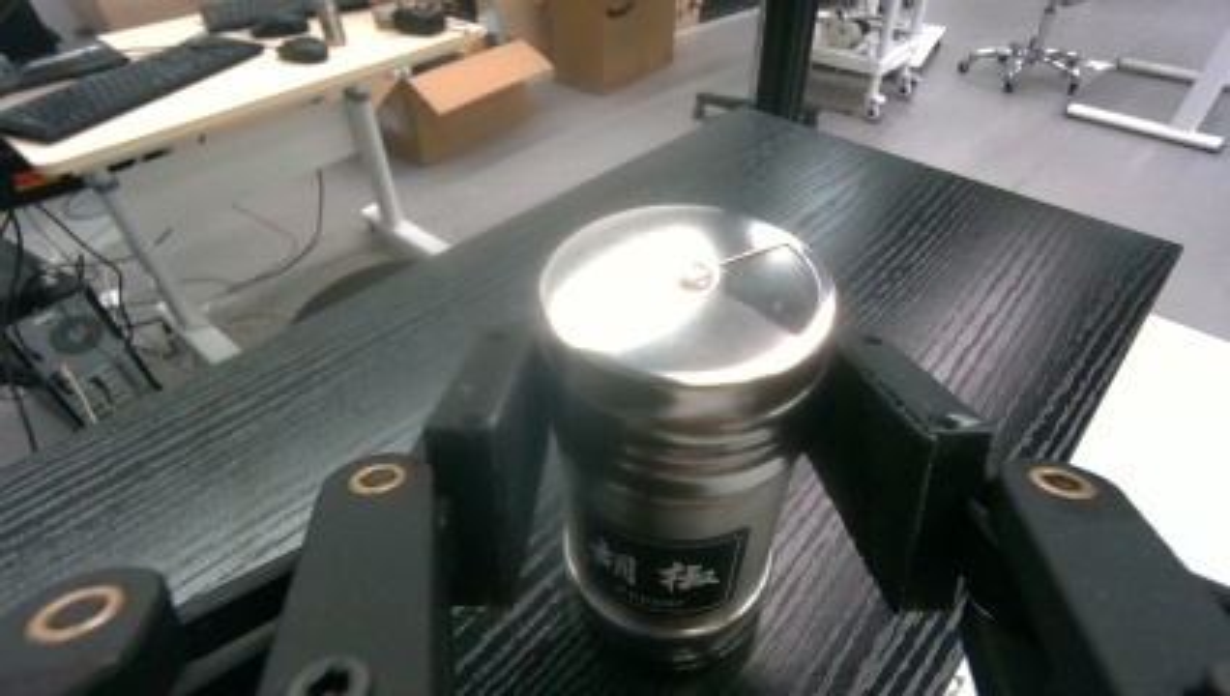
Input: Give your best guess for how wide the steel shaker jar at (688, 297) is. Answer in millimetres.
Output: 31 mm
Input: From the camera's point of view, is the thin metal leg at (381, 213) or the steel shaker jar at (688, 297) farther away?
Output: the thin metal leg
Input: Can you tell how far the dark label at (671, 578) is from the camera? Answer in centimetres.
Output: 8.6 cm
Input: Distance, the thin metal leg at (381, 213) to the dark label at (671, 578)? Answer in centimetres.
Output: 181.9 cm
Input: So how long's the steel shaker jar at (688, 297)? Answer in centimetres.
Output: 6.7 cm
